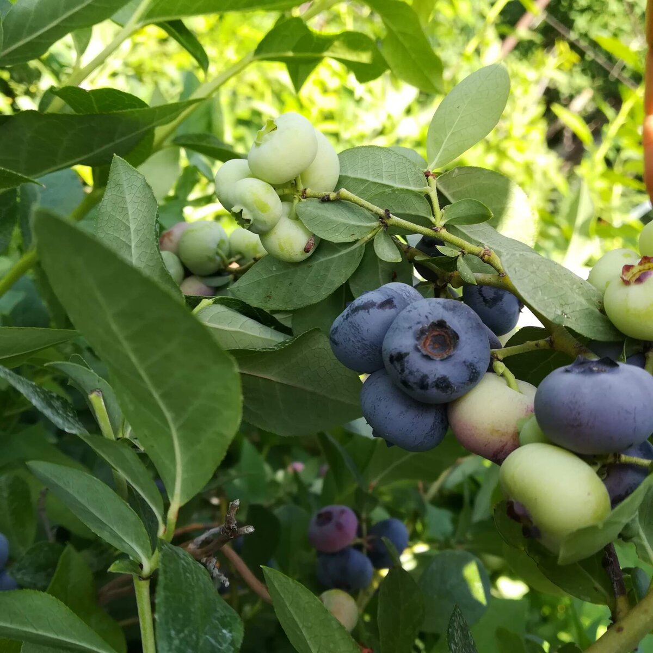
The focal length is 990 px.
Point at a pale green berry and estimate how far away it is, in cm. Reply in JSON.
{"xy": [283, 149], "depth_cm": 15.9}
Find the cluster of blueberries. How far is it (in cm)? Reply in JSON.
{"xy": [350, 552], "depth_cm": 24.0}
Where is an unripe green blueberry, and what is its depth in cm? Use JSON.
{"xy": [554, 491], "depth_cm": 12.8}
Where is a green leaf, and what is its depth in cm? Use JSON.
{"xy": [147, 357], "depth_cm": 11.9}
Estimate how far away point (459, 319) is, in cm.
14.3
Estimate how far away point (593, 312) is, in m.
0.146
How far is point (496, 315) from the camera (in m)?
0.162
